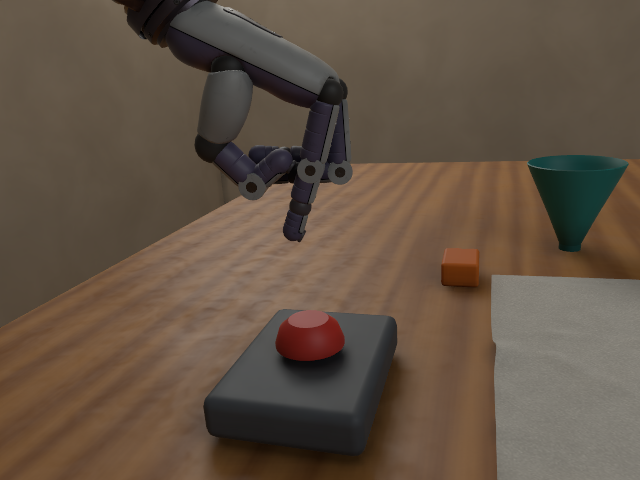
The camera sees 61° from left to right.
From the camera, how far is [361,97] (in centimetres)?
275.9

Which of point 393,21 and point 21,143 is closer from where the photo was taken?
point 21,143

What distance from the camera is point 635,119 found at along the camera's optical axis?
244.8 centimetres

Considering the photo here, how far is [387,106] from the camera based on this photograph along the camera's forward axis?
273.6cm

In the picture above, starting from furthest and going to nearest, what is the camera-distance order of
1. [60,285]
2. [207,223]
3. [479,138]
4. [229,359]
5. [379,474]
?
1. [479,138]
2. [60,285]
3. [207,223]
4. [229,359]
5. [379,474]

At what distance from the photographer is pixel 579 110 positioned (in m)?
2.50

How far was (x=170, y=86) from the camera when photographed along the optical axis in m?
2.59

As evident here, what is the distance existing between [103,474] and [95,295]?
333mm

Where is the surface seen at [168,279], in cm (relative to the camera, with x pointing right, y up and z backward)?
(-18.9, -4.9, -67.5)

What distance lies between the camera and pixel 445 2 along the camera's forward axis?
252.0 cm

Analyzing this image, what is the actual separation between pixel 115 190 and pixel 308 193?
204.5 centimetres

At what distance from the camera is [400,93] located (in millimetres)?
2700

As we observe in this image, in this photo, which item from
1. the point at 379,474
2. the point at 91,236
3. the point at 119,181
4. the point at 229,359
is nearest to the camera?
the point at 379,474

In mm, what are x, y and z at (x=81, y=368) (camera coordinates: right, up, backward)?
(-209, -113, -475)

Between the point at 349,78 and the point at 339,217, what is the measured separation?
78.78 inches

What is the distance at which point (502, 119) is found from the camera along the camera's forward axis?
260.4cm

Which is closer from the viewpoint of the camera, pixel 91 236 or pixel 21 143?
pixel 21 143

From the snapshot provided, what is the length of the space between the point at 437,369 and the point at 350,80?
2487 mm

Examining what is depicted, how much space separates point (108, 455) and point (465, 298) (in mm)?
366

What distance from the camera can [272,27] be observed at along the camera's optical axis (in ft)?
9.11

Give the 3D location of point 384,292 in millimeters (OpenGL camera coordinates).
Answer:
(71, -58, -593)

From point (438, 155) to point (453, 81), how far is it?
364mm

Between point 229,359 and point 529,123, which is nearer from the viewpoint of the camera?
point 229,359
